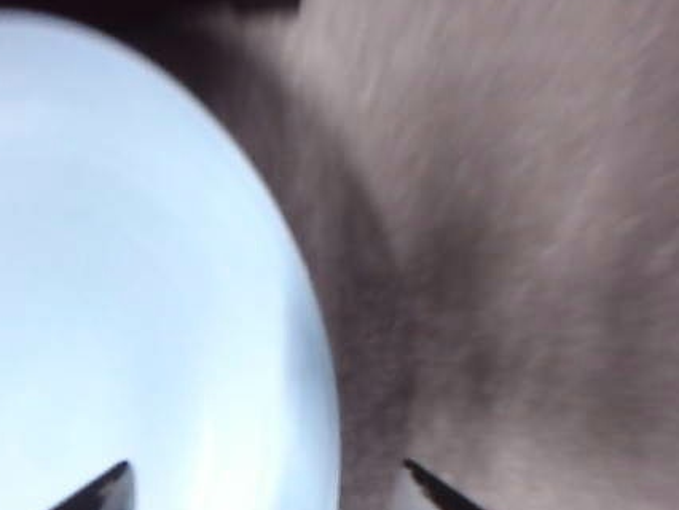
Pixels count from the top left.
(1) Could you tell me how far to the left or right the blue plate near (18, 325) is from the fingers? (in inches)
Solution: left 2.9 in
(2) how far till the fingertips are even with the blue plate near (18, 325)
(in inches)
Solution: 3.4 in
